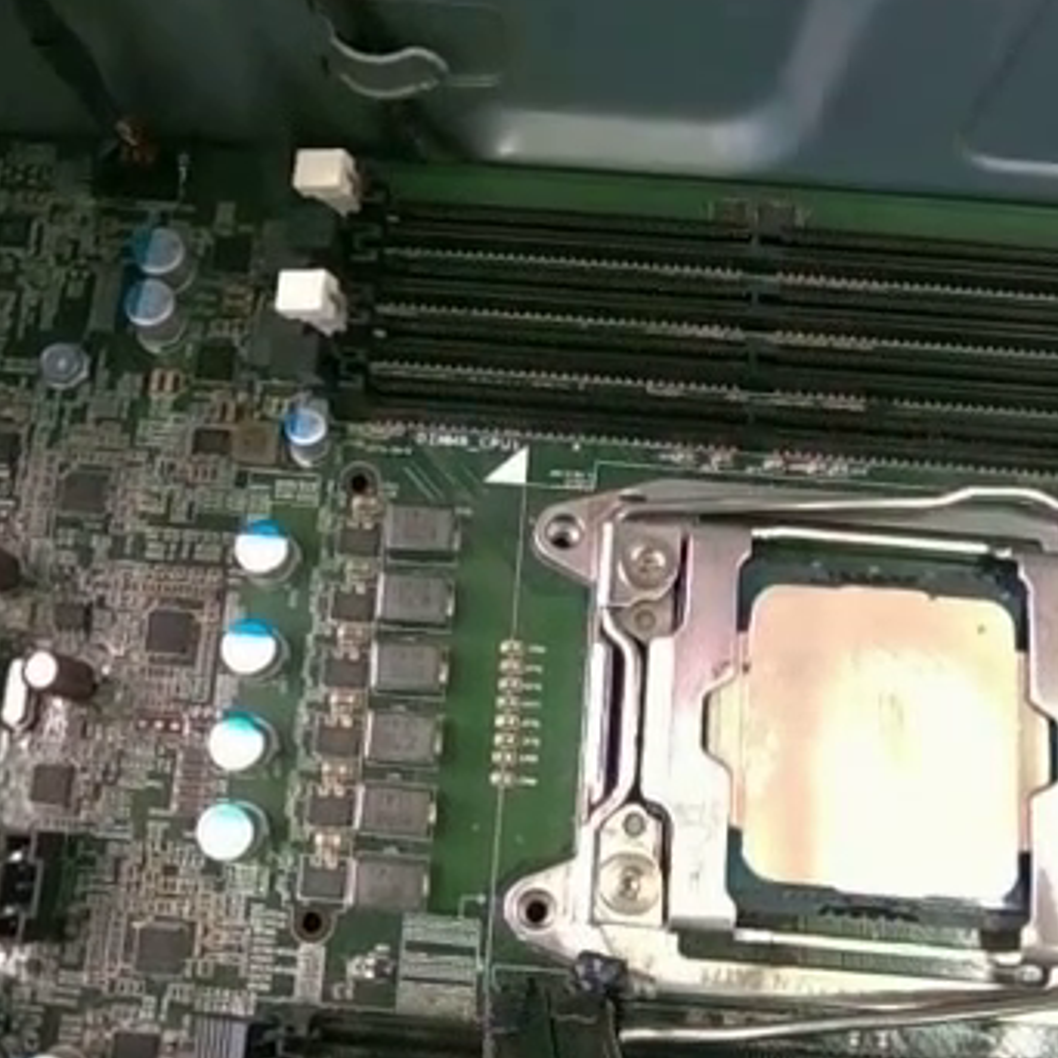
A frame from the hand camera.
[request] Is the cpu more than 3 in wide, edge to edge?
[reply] No
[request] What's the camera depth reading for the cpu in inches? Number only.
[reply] 6.9
